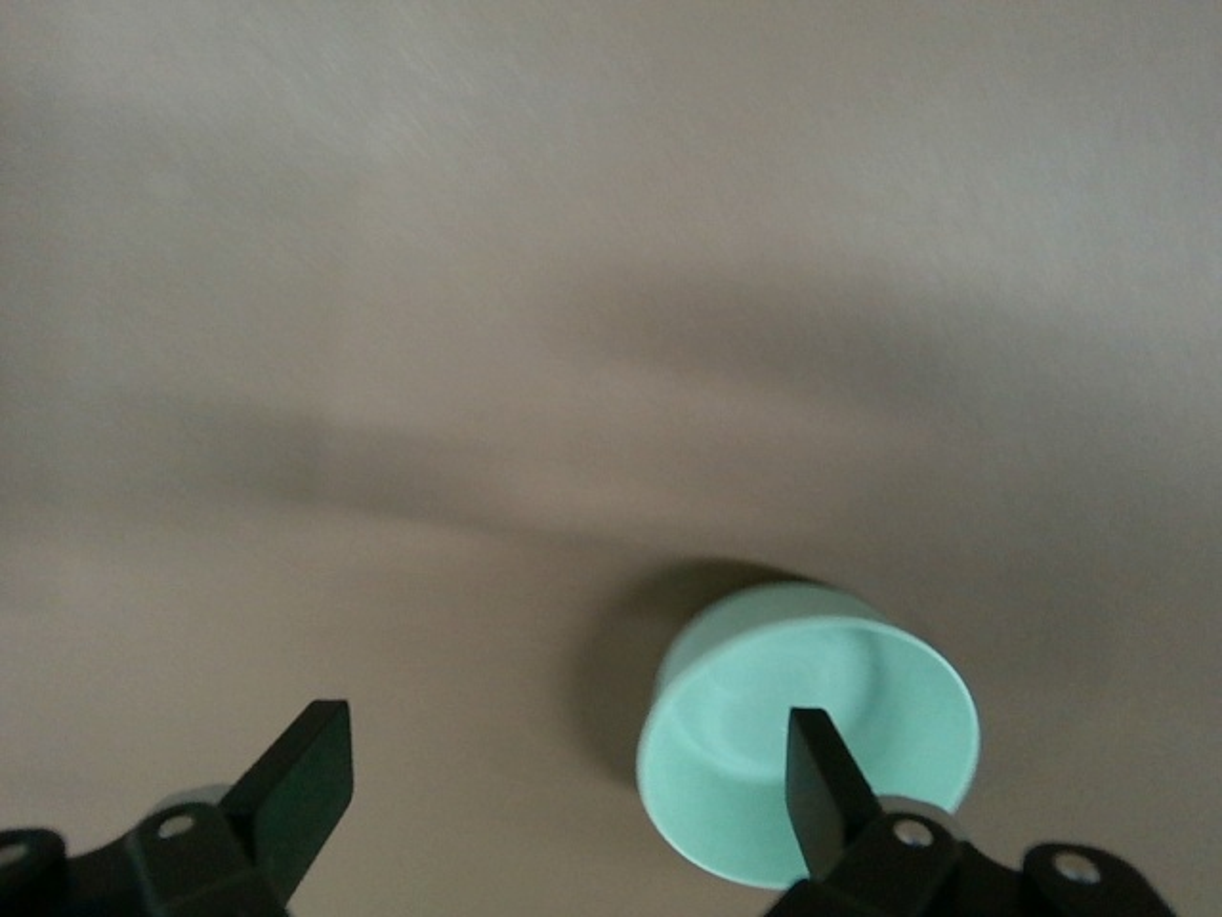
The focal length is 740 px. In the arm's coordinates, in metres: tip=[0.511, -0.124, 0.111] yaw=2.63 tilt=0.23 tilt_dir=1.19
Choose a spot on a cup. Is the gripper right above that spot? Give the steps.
Cup: at (902, 736)
Going straight down, the gripper lands at: (578, 538)
Offset right in the picture ≈ 0.125 m
Offset up in the picture ≈ -0.081 m
Picture right, in the arm's axes = (cos(yaw), sin(yaw)) = (cos(2.63), sin(2.63)) = (-0.872, 0.490)
Picture up, in the arm's axes = (-sin(yaw), cos(yaw)) = (-0.490, -0.872)
Move = offset right × picture right + offset up × picture up = 0.125 × (-0.872, 0.490) + (-0.081) × (-0.490, -0.872) = (-0.069, 0.132) m
Target = tip + move = (0.511, -0.124) + (-0.069, 0.132) = (0.442, 0.008) m
Length of the move = √((-0.069)² + 0.132²) = 0.149 m
Lined up (within 0.02 m)? 0.149 ≥ 0.02, so no
